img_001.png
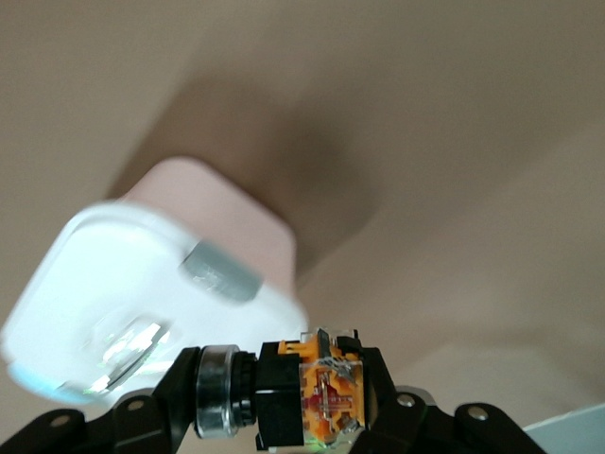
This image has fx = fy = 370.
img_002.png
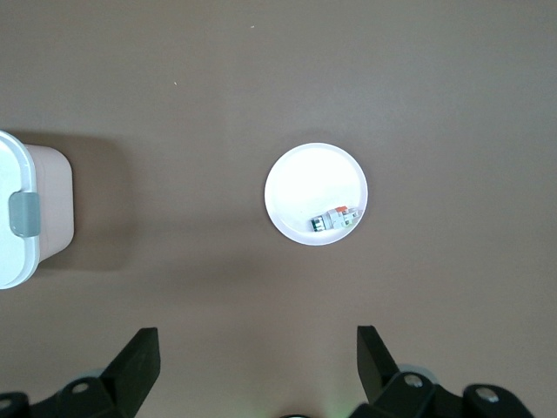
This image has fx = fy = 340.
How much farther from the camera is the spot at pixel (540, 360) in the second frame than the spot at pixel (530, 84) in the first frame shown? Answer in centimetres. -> 32.9 cm
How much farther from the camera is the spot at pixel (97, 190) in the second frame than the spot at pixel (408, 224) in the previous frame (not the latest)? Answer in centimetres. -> 18.6 cm
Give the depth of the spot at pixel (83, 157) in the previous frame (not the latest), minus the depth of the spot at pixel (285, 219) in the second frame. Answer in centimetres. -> -20.5 cm
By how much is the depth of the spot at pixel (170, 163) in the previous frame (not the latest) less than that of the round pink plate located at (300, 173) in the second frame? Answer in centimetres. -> 22.8 cm
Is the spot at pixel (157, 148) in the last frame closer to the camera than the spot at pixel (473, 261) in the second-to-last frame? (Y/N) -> N
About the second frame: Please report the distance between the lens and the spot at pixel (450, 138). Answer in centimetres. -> Approximately 60.0 cm
